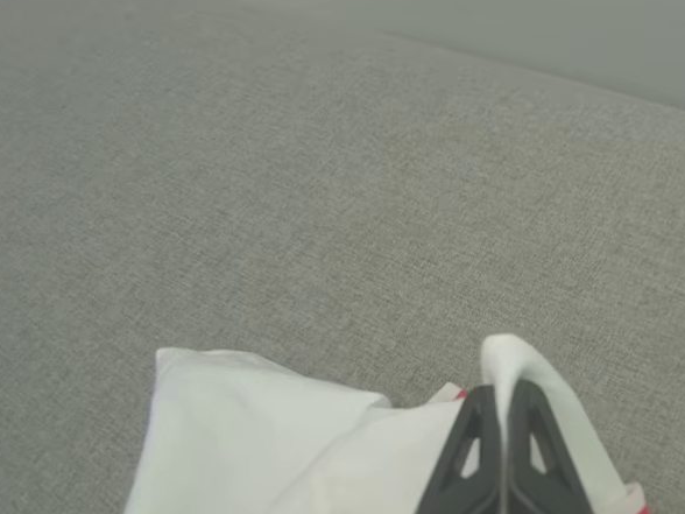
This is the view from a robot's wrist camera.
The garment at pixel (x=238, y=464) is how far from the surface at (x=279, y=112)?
19.4cm
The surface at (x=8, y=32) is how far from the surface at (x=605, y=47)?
47.8cm
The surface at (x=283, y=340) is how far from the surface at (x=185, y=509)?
7.5cm
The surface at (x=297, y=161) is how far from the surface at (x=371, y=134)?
3.4cm
